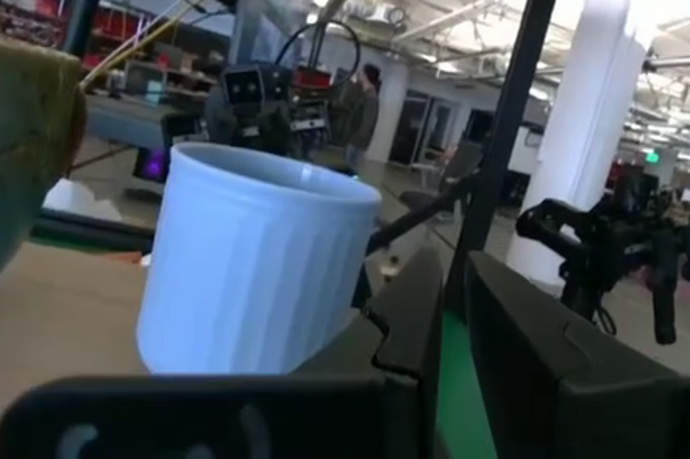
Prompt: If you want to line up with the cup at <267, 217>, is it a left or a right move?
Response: Pretty sure it's left.

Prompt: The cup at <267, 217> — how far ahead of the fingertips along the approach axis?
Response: Still 7.7 cm.

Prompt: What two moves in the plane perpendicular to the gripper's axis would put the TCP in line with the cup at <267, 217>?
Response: Shift 6.3 cm to the left and 2.1 cm down.

